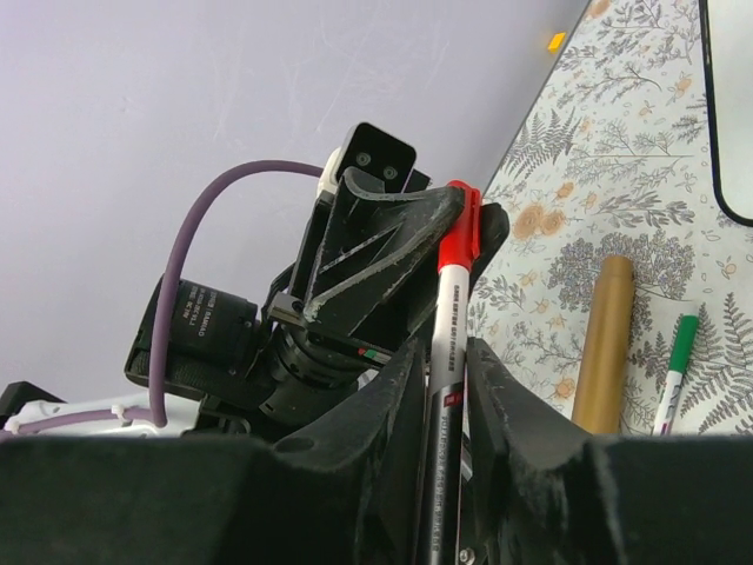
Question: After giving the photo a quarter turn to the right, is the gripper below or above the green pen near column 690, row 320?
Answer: above

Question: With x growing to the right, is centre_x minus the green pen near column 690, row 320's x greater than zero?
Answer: no

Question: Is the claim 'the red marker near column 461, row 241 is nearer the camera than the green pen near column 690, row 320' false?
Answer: no

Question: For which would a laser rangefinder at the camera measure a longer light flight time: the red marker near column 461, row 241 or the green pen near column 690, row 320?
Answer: the green pen

